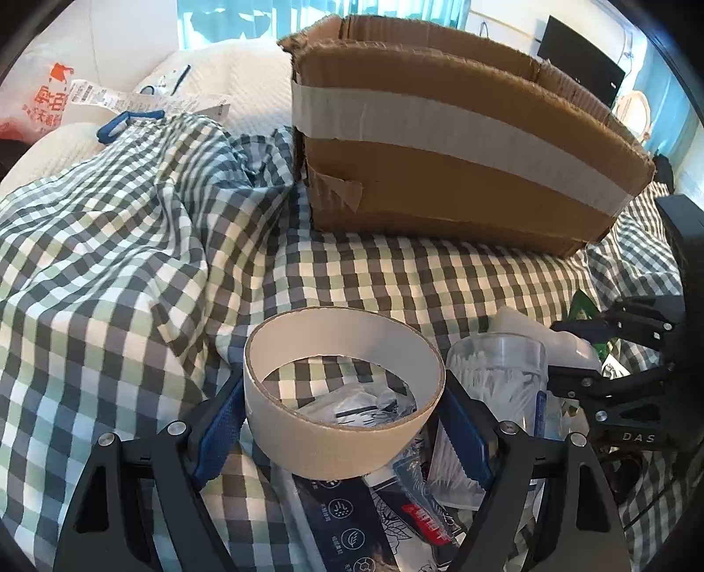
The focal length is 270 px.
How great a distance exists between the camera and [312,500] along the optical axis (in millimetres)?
89

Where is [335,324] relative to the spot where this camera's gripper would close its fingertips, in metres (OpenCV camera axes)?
(-0.003, -0.024, 0.002)

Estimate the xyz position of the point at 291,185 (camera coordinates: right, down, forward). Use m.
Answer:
(-0.037, -0.086, 0.184)

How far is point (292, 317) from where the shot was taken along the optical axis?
0.400 feet

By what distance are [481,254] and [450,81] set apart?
0.141 meters

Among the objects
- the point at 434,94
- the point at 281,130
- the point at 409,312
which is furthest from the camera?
the point at 281,130

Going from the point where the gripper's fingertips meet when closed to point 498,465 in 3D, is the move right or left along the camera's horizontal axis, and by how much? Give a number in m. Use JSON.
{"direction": "right", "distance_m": 0.044}

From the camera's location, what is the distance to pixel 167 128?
0.232m

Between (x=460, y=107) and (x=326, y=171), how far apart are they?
0.079 metres

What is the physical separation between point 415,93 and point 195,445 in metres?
0.154

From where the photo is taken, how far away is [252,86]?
0.997 ft

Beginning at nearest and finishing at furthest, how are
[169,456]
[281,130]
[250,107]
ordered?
1. [169,456]
2. [281,130]
3. [250,107]

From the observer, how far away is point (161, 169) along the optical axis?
176 mm

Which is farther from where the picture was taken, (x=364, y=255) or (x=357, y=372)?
(x=364, y=255)

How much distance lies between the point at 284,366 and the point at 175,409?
0.207ft

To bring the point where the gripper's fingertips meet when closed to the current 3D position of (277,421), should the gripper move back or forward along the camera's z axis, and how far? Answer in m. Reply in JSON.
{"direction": "back", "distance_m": 0.055}

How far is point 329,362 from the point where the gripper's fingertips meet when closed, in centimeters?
1.9

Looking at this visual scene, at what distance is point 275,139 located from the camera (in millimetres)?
213

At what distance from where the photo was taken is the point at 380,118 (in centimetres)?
10.4

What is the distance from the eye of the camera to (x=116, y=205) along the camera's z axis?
143 mm

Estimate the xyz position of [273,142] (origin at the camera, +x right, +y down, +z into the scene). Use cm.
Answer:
(-6.3, -14.7, 21.4)

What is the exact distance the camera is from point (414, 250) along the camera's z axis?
193mm

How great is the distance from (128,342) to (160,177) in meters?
0.169

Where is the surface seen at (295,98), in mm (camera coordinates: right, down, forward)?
(-23, -100, 104)

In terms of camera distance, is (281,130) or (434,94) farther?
(281,130)

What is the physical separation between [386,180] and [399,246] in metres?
0.063

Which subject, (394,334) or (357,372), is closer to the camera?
(394,334)
